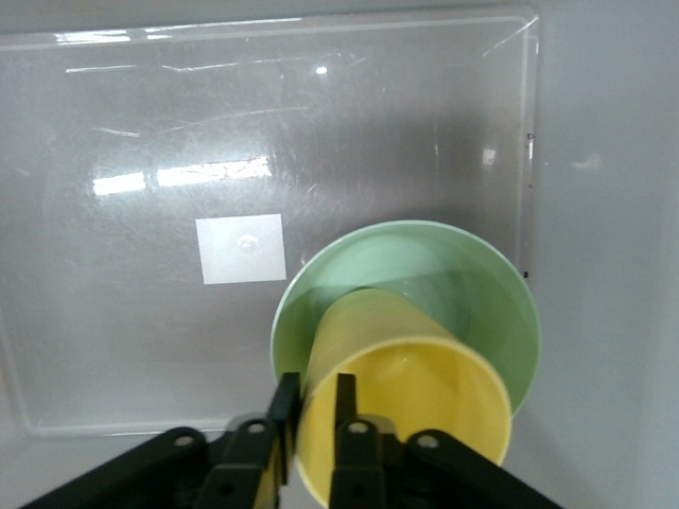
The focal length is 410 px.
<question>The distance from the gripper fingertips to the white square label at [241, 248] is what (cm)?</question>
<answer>approx. 9.7 centimeters</answer>
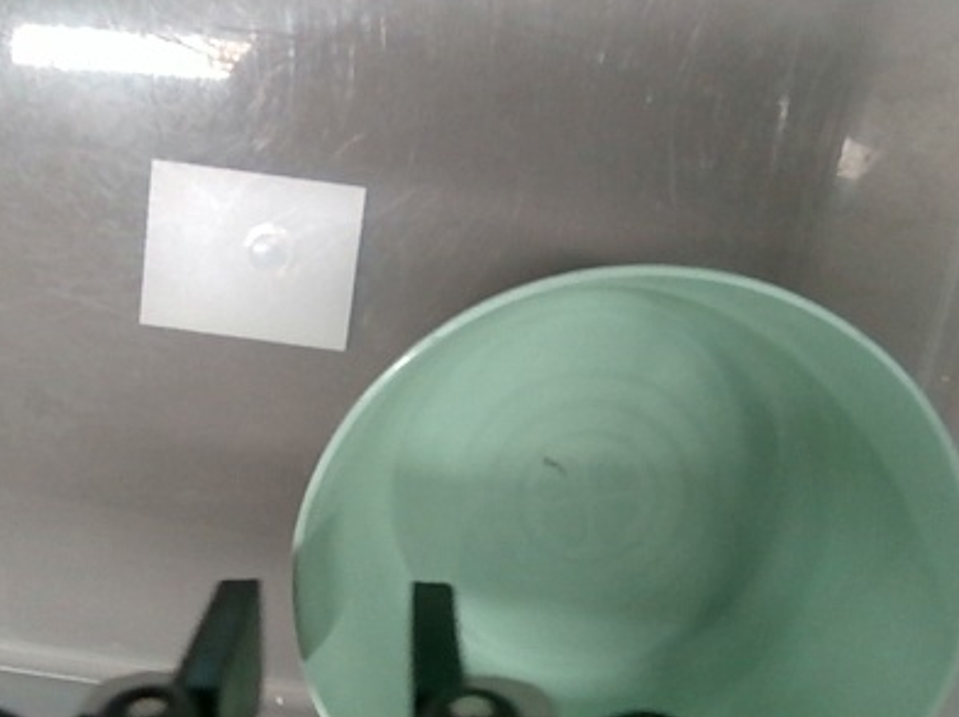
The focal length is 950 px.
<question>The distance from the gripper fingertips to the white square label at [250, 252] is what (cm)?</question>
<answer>approx. 8.6 centimeters</answer>
